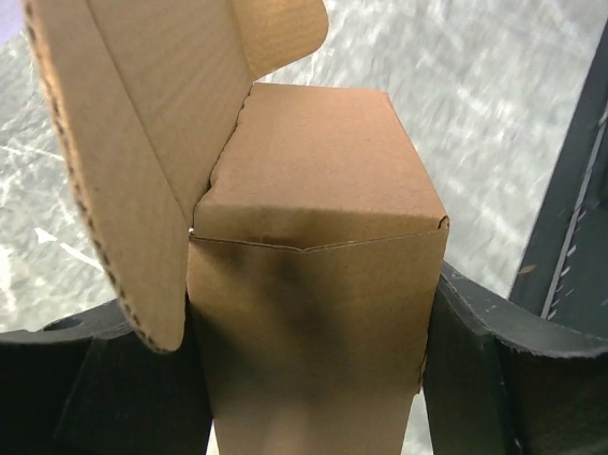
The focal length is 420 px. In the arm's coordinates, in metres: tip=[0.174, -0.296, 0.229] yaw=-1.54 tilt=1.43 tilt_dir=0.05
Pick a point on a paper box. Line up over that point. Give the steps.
Paper box: at (282, 202)
Going straight down, the gripper lands at: (325, 250)
Error right in the image ≈ -0.002 m
Error up in the image ≈ -0.017 m (measured parallel to the ground, though from here the point appears above the landing spot)
Image right, in the arm's axes = (cos(yaw), sin(yaw)) = (cos(-1.54), sin(-1.54)) = (0.031, -1.000)
Image up, in the arm's axes = (-sin(yaw), cos(yaw)) = (1.000, 0.031)
Move = error right × image right + error up × image up = -0.002 × (0.031, -1.000) + (-0.017) × (1.000, 0.031) = (-0.017, 0.001) m
Goal = tip + move = (0.174, -0.296) + (-0.017, 0.001) = (0.157, -0.295) m
Length of the move = √((-0.017)² + 0.001²) = 0.017 m
Lined up before moving (within 0.02 m)? 0.017 < 0.02, so yes
